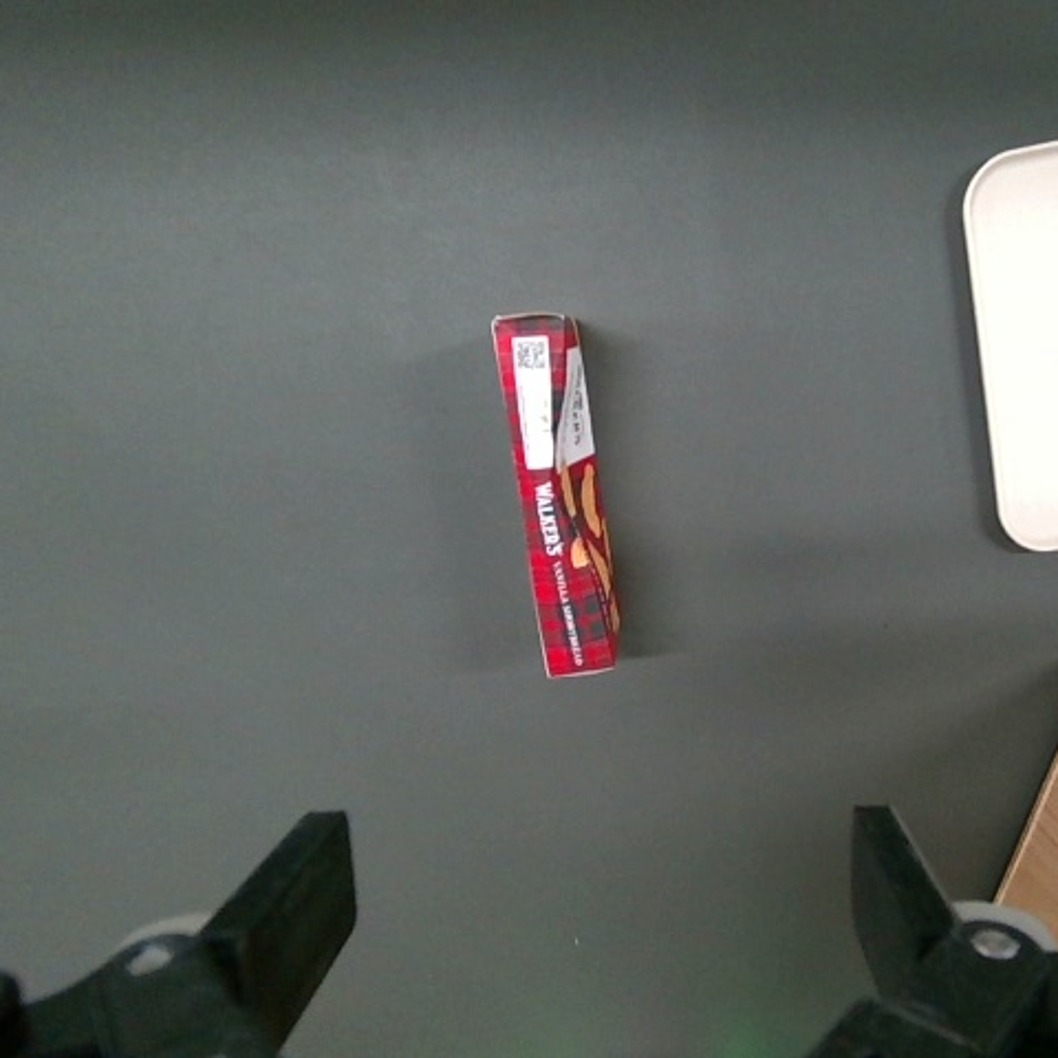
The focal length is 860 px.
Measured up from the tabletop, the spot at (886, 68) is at zero millimetres.
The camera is five hundred eighty-nine millimetres above the tabletop.
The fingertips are four hundred thirty-nine millimetres off the tabletop.
